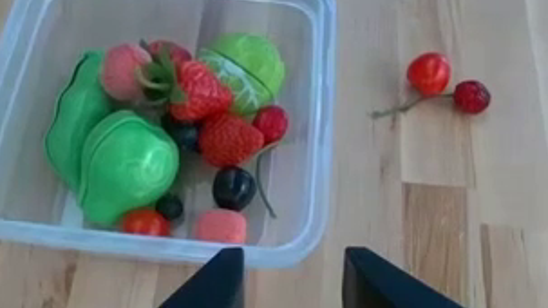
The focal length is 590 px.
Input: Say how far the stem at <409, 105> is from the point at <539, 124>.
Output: Estimated: 8.3 centimetres.
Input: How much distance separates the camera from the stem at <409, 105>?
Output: Estimated at 37.9 centimetres.
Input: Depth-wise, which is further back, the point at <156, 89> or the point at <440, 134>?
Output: The point at <440, 134> is deeper.
